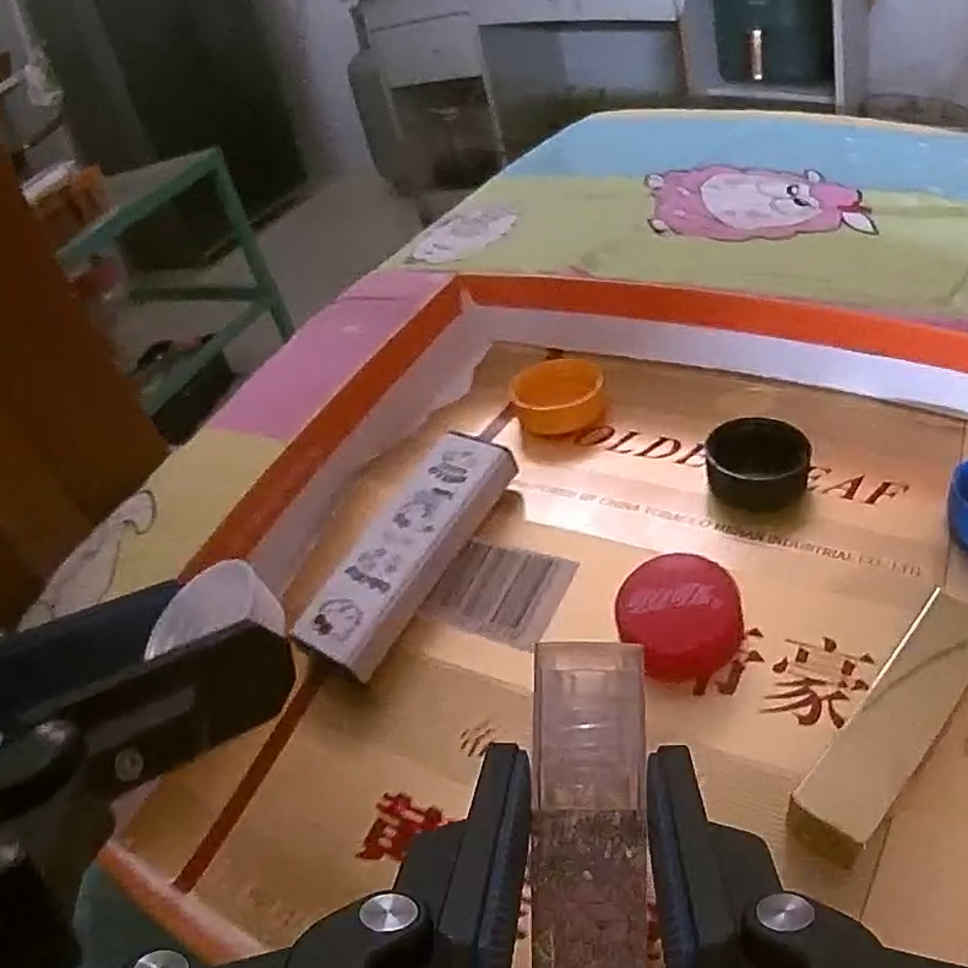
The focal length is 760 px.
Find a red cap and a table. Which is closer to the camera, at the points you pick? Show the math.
Red cap: at (680, 615), depth ≈ 16.9 cm
Table: at (915, 221), depth ≈ 31.9 cm
Compare the depths: 16.9 < 31.9
Closer to the camera: red cap
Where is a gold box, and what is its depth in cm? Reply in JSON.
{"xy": [896, 726], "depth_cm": 14.0}
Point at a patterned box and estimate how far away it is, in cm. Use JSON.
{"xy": [402, 559], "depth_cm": 19.6}
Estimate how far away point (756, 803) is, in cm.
15.2
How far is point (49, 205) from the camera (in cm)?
98.9
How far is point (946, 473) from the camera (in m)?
0.20
